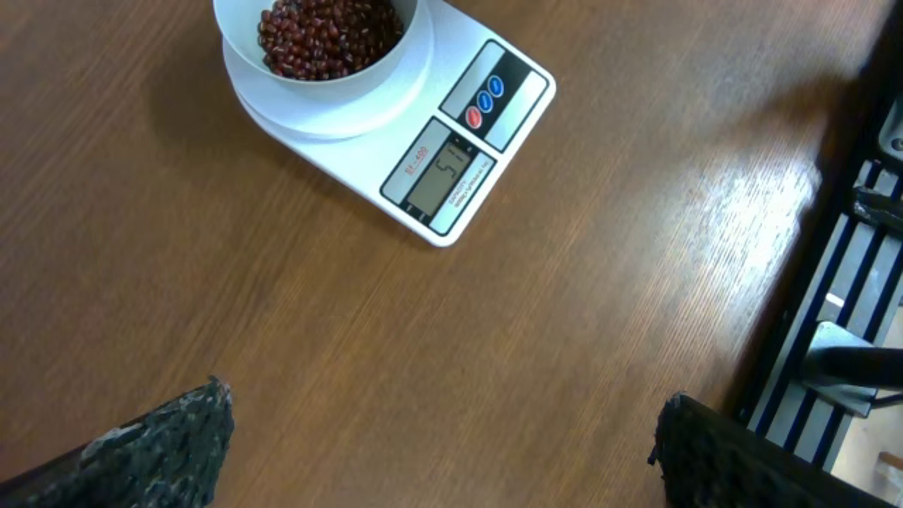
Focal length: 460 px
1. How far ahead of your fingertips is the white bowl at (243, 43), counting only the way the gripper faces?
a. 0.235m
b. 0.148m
a. 0.235m
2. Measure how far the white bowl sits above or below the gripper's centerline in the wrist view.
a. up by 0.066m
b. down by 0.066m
a. up by 0.066m
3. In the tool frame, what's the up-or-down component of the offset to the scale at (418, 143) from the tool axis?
up by 0.002m
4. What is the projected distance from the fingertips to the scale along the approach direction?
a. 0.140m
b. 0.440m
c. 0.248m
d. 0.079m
c. 0.248m
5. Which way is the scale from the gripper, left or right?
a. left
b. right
a. left
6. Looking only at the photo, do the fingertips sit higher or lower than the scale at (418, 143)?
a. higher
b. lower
b. lower
